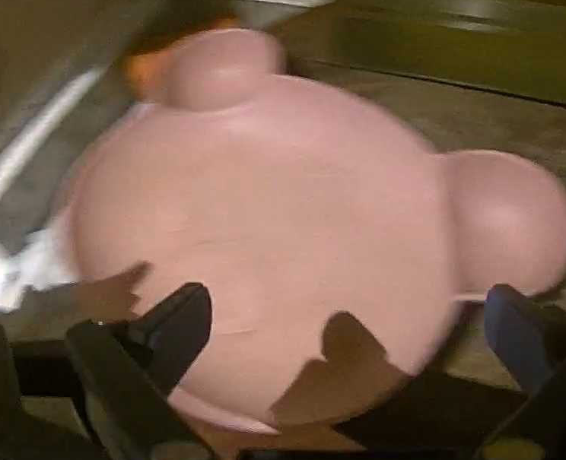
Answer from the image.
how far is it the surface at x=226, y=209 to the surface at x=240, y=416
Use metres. 0.103 metres.
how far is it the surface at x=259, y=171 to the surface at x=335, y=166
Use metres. 0.039 metres.
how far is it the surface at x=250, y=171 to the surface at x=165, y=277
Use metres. 0.068 metres.
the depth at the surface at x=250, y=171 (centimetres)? 27.9 centimetres.
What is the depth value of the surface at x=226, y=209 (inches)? 10.8 inches.
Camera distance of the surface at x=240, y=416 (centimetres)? 21.3 centimetres.
